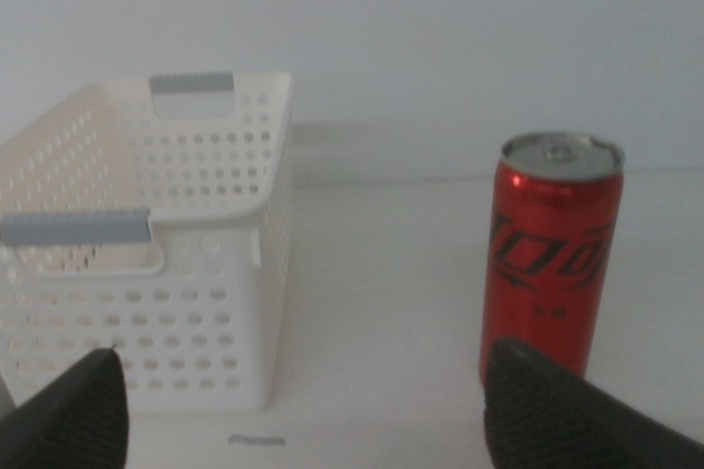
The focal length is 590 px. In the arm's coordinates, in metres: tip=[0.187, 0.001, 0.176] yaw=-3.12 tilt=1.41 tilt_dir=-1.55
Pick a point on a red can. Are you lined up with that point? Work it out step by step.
Red can: pixel (557, 190)
Spot straight below the gripper: below the image
Error right in the image ≈ 0.112 m
Error up in the image ≈ 0.142 m
Image right, in the arm's axes = (cos(yaw), sin(yaw)) = (cos(-3.12), sin(-3.12)) = (-1.000, -0.022)
Image up, in the arm's axes = (-sin(yaw), cos(yaw)) = (0.022, -1.000)
Move = error right * image right + error up * image up = 0.112 * (-1.000, -0.022) + 0.142 * (0.022, -1.000) = (-0.109, -0.144) m
New position = tip + move = (0.187, 0.001) + (-0.109, -0.144) = (0.078, -0.143) m
Length of the move = sqrt((-0.109)^2 + (-0.144)^2) = 0.181 m
Lined up (within 0.02 m)? 0.181 >= 0.02, so no
